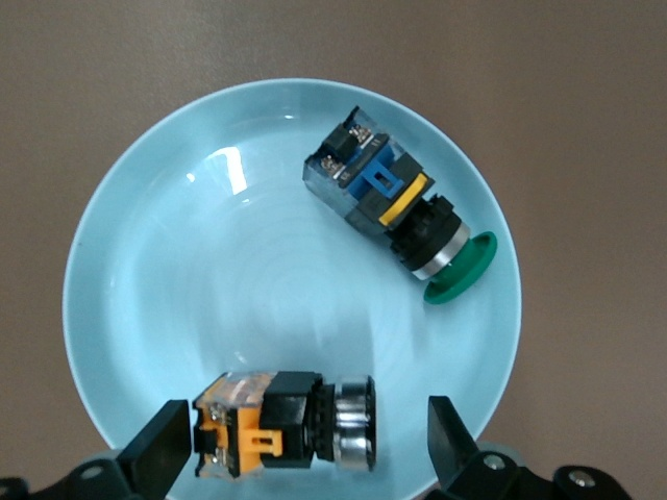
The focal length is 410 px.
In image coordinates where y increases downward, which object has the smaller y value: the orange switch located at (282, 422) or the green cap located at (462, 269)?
the green cap
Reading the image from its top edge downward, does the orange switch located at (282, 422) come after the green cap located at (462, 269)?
yes
